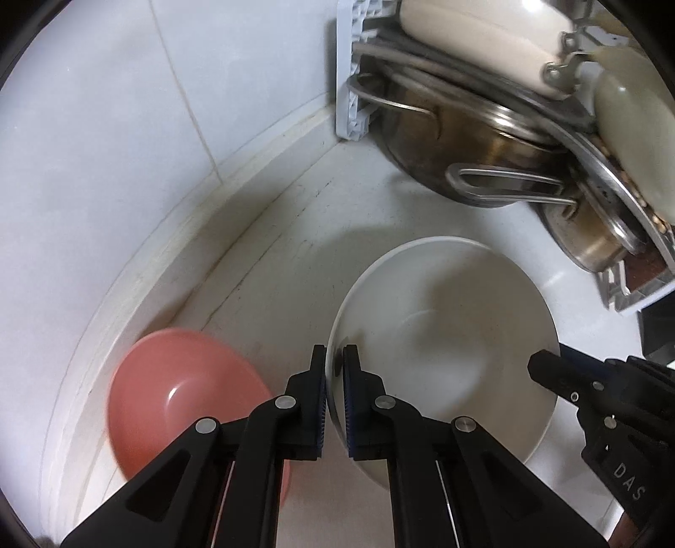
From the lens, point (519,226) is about 8.6 in away.
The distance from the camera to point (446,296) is 5.7 in.
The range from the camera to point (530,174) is 6.2 in.
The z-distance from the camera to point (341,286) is 7.6 in.
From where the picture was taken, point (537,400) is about 3.9 in away.
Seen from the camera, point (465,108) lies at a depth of 5.3 in.
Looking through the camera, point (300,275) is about 7.8 in away.
